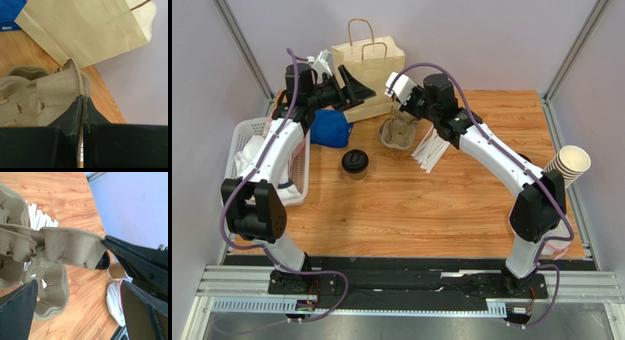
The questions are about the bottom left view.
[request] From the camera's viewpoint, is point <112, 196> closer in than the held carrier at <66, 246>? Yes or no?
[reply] no
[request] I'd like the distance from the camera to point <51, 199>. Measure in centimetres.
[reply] 60.7 centimetres
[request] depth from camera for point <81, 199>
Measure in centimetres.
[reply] 75.6 centimetres
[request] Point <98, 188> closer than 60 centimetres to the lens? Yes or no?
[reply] no
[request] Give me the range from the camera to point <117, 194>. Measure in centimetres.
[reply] 84.7 centimetres
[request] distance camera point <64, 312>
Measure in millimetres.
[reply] 534 millimetres
